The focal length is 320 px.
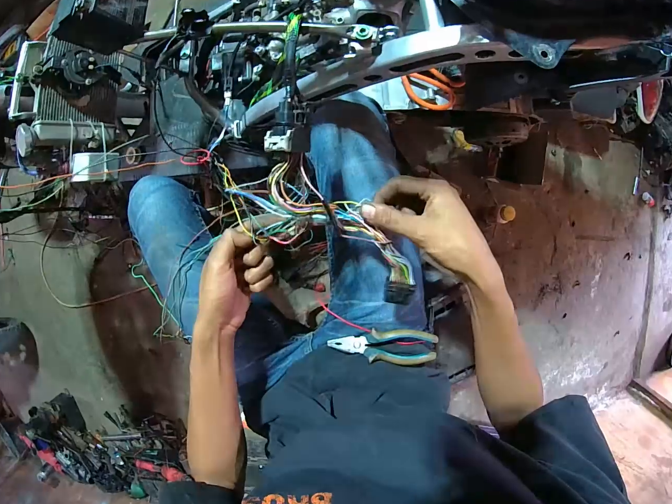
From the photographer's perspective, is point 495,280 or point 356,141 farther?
point 356,141

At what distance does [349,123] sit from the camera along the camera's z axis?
39.6cm

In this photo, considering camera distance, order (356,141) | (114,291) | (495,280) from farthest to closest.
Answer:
(114,291) → (356,141) → (495,280)

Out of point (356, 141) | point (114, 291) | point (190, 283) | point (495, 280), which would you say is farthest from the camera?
point (114, 291)

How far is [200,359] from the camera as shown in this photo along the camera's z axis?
0.34 m

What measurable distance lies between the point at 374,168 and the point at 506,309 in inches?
8.90

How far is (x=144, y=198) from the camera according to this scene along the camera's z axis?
0.38 m

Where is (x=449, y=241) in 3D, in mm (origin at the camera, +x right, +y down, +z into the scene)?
(108, -10, 293)

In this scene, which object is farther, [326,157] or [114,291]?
[114,291]

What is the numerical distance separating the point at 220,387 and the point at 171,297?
14.5 cm

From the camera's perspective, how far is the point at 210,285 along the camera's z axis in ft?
1.08

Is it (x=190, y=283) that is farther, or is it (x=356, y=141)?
(x=190, y=283)

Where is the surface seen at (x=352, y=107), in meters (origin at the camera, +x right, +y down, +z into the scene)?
(0.021, -0.187, 0.385)

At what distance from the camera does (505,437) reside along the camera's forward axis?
289mm

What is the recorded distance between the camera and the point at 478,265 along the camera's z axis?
0.29 metres

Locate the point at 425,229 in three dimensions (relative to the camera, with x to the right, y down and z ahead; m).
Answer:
(0.087, -0.022, 0.301)

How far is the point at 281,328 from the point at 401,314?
20.1 centimetres

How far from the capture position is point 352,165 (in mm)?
381

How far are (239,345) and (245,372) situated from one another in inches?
1.74

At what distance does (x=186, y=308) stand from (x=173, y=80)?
1.621 feet

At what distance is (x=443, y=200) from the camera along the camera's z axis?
30.7cm

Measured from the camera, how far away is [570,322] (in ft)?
3.27

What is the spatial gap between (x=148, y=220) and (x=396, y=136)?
0.62 metres
